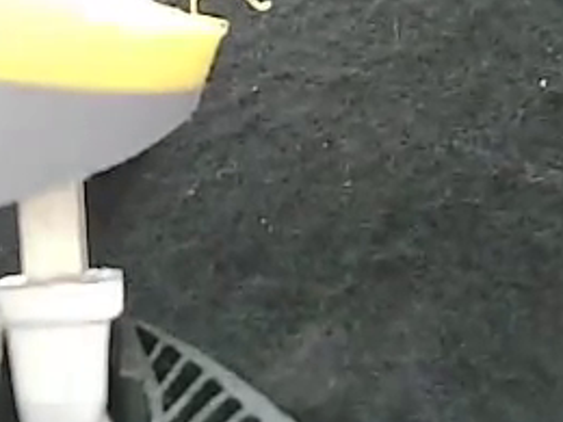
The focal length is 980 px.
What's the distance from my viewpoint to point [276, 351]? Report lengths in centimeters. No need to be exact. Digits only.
18
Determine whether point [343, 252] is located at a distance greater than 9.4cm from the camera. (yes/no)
yes
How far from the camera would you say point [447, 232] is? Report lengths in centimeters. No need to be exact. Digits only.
19
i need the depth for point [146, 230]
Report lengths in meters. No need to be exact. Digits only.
0.18
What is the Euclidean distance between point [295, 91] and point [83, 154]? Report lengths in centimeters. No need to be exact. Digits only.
9
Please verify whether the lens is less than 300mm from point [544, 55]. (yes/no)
yes
